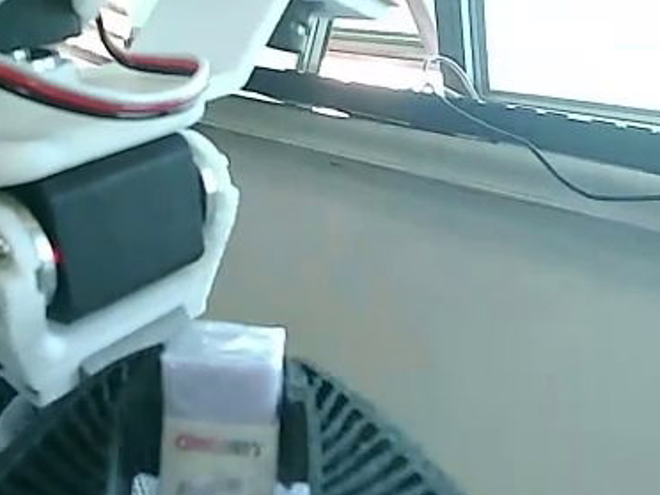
Input: What's the depth to the spot at (453,213)?
Output: about 53.0 centimeters
Input: What distance separates the spot at (419,222) from the camera?
Output: about 54.6 centimeters
Input: If I'm looking through this camera, how far away is the spot at (18,417)?
Output: about 14.3 centimeters
Input: Compute the depth of the spot at (572,277) in camera coordinates.
Output: about 48.1 centimeters
